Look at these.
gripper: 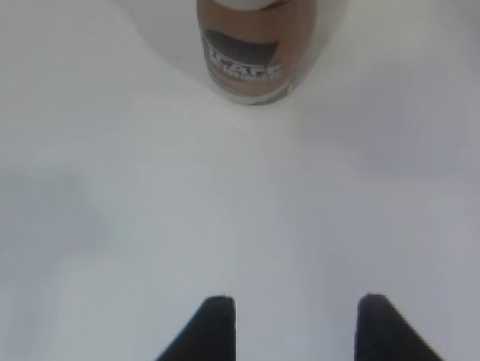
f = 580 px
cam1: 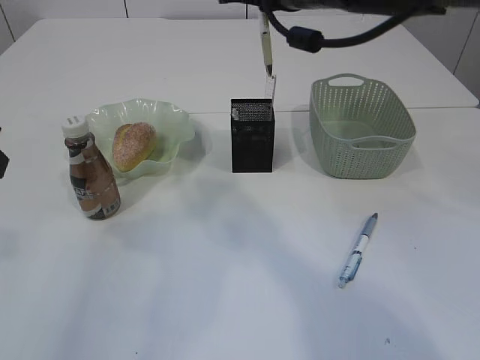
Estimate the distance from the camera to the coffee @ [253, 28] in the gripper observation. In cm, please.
Estimated at 25.2 centimetres.

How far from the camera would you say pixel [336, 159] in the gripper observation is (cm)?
33.9 centimetres.

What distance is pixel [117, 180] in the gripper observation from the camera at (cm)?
Approximately 34.0 centimetres.

